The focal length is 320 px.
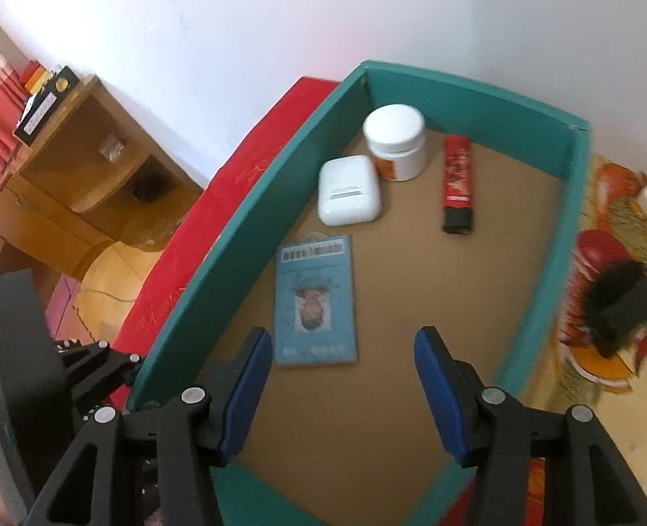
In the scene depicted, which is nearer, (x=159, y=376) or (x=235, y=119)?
(x=159, y=376)

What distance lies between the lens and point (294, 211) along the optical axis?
233 mm

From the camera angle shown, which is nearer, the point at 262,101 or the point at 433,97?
the point at 433,97

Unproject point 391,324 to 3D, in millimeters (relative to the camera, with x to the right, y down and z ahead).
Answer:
(41, 38, 190)

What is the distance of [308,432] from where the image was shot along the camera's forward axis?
18.0 centimetres

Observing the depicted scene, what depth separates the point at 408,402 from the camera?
168 mm

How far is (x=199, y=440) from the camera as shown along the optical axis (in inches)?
2.60

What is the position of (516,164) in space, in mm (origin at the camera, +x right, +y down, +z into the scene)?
(144, -73, 199)

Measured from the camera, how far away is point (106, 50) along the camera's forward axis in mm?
488

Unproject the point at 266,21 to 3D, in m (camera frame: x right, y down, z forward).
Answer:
(-0.063, -0.249, 0.258)

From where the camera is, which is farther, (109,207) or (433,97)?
(109,207)

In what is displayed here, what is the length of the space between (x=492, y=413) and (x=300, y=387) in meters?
0.145

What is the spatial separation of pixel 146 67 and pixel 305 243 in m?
0.572

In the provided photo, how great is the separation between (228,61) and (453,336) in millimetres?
412

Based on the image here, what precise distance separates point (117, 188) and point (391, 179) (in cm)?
116.1

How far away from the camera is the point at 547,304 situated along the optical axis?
0.117 m

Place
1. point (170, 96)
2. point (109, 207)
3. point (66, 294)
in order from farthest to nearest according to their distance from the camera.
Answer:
1. point (66, 294)
2. point (109, 207)
3. point (170, 96)

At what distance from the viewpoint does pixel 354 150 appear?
246mm

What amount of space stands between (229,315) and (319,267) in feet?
0.245

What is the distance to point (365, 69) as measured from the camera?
0.220 m

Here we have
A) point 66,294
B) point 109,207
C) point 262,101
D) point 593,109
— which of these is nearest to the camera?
point 593,109

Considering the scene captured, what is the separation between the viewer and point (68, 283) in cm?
166.3

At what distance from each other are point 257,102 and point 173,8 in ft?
0.645
